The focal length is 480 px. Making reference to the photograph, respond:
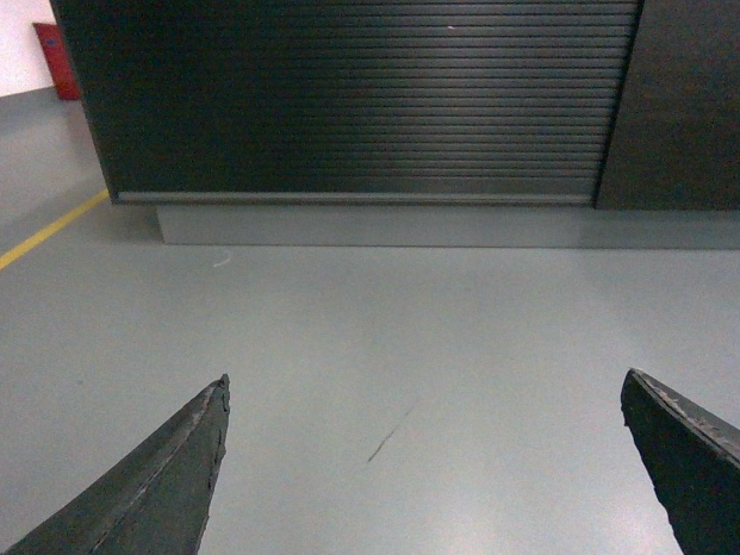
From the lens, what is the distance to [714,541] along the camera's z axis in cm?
7.4

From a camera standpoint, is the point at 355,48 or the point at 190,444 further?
the point at 355,48

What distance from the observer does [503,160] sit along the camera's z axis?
1243 millimetres

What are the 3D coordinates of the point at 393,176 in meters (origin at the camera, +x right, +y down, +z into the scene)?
(0.064, -0.267, 1.270)

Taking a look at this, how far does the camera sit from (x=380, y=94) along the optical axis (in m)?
1.179

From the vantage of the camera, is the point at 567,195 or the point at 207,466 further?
the point at 567,195

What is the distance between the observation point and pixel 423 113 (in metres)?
1.203

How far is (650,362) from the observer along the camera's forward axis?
39.02 inches

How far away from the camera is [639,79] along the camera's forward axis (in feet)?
3.758

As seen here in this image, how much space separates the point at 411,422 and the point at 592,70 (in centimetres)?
94.2

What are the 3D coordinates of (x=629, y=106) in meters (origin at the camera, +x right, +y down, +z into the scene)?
(0.647, -0.426, 1.182)

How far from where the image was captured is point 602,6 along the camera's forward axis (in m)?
1.088

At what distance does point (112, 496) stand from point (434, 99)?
48.41 inches

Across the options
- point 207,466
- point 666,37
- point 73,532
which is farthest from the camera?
point 666,37

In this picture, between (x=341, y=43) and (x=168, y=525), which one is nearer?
(x=168, y=525)

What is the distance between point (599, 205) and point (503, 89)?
1.357 feet

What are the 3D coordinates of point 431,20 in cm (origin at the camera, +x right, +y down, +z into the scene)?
(14.4, -59.7, 111.1)

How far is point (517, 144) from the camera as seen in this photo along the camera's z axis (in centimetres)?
122.4

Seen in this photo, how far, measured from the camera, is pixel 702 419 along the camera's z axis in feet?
0.262

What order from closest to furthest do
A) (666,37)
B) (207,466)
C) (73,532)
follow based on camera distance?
(73,532) → (207,466) → (666,37)

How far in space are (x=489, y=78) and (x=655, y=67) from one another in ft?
1.271

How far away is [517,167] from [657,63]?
0.383 m

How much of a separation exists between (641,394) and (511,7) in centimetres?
122.3
